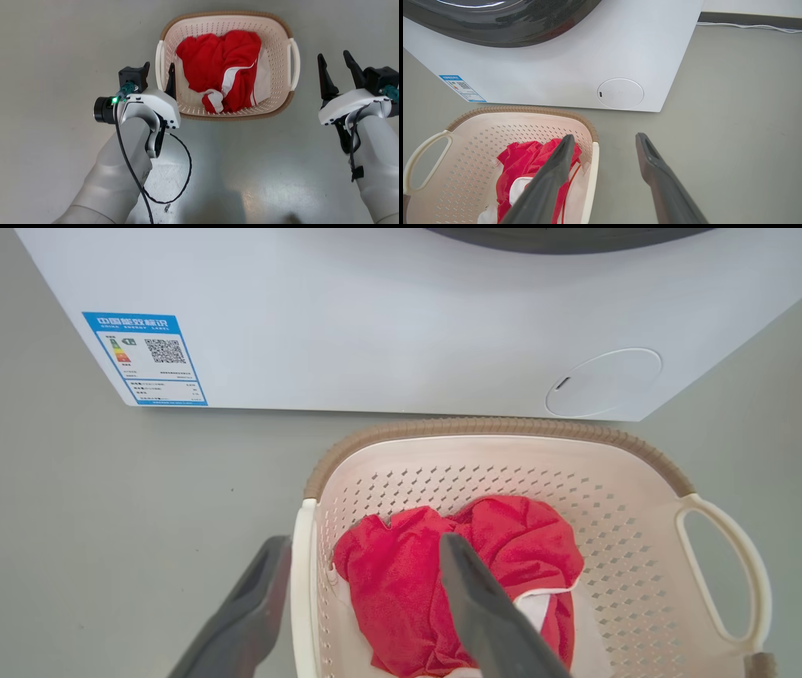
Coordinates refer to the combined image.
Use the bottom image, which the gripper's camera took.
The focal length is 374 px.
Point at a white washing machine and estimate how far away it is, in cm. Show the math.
Position in the image: (373, 326)
Opposite edges: (73, 324), (767, 324)
Apparent size = 767 - 73 = 694 px
Physical size: about 56.9 cm
Depth = focal length * physical size / apparent size = 374 * 56.9 / 694 = 30.7 cm
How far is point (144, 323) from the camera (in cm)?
28.6
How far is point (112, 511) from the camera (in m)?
0.357
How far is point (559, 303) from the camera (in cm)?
27.7
